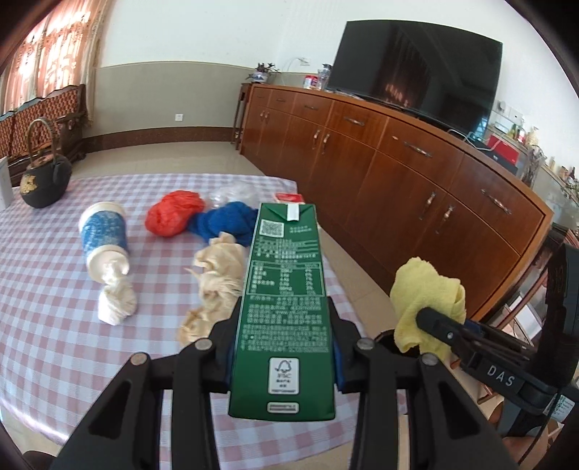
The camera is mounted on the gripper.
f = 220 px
[request] Tell me the distance from the viewpoint to the surface at [138, 162].
A. 5.2 ft
B. 9.6 ft
[reply] A
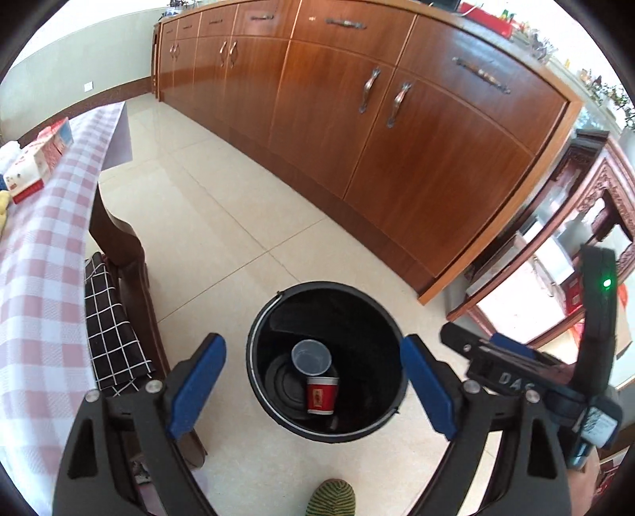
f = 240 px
[request] Tell me the distance from the viewpoint to the surface at [391, 142].
A. 2.5 ft
B. 1.8 ft
[reply] B
